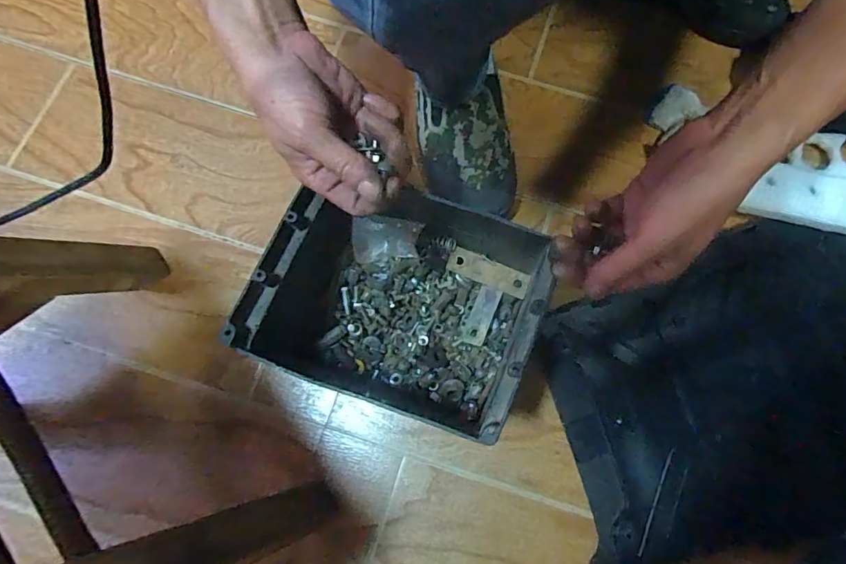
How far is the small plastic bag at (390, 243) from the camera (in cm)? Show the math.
Edges: (351, 232), (421, 232)
Actual span ≈ 6.8 cm
Span in the image = 421 - 351 = 70 px
Focal length ≈ 470 px
Distance = focal length · actual span / span in the image = 470 · 6.8 / 70 = 45.7 cm
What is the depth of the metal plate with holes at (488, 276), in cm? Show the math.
Edges: (449, 256), (527, 289)
Actual span ≈ 8.4 cm
Span in the image = √((527 - 449)² + (289 - 256)²) = 85 px
Distance = focal length · actual span / span in the image = 470 · 8.4 / 85 = 46.4 cm
